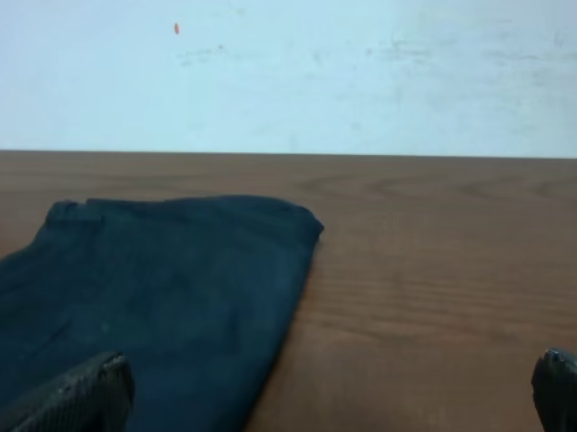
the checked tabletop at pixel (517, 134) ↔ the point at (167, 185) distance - Not in view
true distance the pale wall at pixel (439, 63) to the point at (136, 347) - 18.8 inches
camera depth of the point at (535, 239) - 16.2 inches
